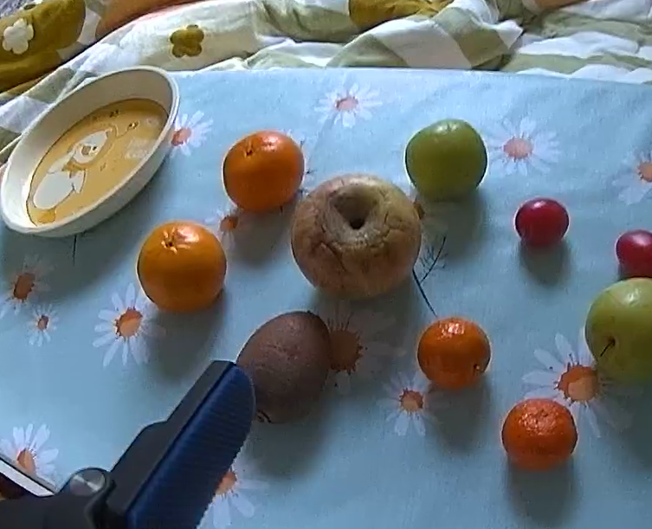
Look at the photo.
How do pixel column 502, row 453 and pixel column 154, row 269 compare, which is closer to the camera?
pixel column 502, row 453
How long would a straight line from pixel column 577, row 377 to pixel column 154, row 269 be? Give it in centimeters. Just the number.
25.3
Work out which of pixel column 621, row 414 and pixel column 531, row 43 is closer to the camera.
pixel column 621, row 414
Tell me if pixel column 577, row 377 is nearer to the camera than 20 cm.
no
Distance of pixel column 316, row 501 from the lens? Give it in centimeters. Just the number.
25.9
